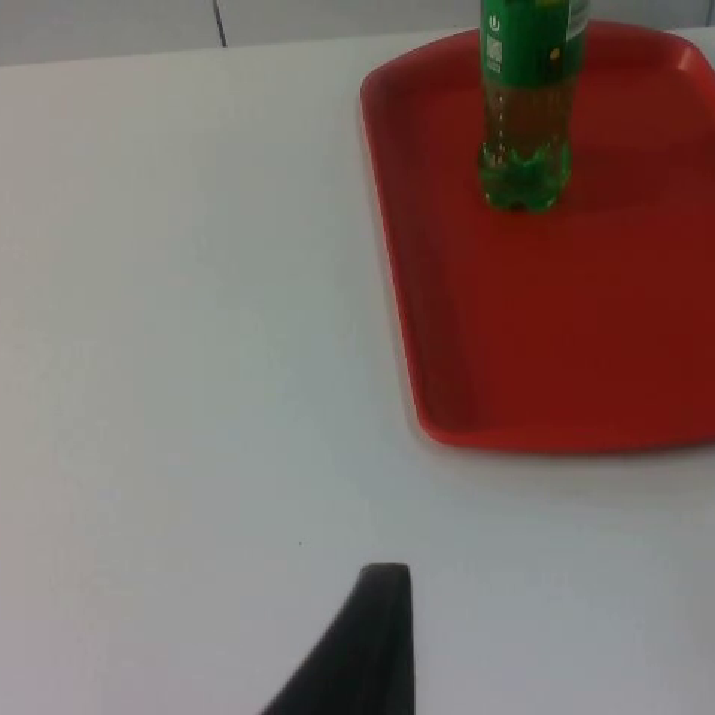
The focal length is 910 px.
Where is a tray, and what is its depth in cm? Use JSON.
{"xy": [623, 328], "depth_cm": 52.2}
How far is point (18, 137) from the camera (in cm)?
65.4
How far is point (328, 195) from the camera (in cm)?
60.7
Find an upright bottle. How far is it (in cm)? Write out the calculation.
Location: (529, 99)
Edges: (484, 105), (572, 105)
Size in pixels = 572 - 484 = 88 px
Real size ≈ 5.1 cm
Depth = focal length · real size / size in pixels = 910 · 5.1 / 88 = 52.7 cm
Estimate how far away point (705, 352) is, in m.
0.510
